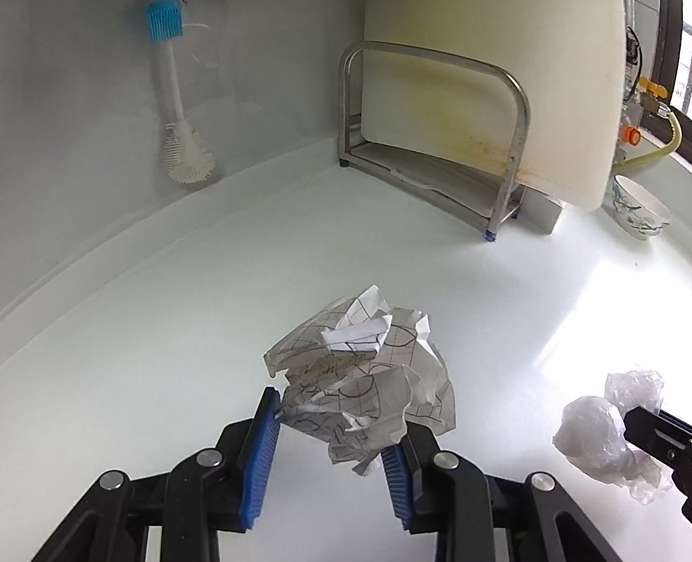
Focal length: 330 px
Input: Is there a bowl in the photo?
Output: Yes, there is a bowl in the photo.
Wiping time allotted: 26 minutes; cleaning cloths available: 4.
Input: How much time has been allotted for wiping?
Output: The time allotted for wiping is 26 minutes.
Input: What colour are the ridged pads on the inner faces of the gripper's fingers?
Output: The ridged pads are blue.
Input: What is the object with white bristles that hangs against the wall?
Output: The object is a bottle brush.
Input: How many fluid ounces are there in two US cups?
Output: 16 fluid ounces
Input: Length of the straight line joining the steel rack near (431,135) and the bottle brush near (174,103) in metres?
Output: ~0.244 metres
